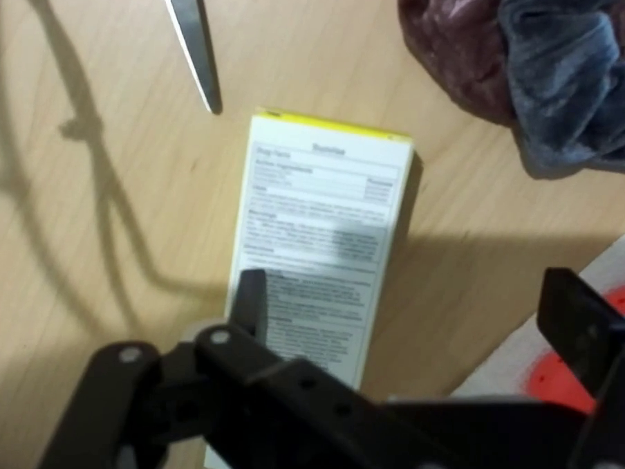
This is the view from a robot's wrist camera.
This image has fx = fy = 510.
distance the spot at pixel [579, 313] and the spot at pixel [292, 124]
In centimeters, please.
About 10.2 cm apart.
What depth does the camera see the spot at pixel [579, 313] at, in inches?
5.5 in, roughly.
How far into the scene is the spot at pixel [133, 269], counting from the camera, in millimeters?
203 mm from the camera.
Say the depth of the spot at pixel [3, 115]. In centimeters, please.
Approximately 18.7 cm.
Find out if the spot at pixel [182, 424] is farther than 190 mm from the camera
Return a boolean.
false
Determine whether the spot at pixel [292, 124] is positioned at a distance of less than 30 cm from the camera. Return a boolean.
true
